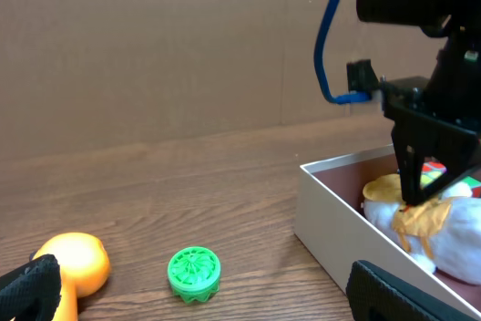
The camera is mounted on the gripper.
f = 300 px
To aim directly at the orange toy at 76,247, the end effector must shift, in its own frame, down.
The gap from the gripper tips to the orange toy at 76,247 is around 0.22 m.
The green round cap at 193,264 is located 0.20 m from the end effector's fingertips.
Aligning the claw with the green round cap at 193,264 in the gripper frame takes 0.01 m to the left and 0.14 m down.
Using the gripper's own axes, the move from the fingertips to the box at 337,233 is 0.12 m to the right, 0.10 m down and 0.14 m forward.
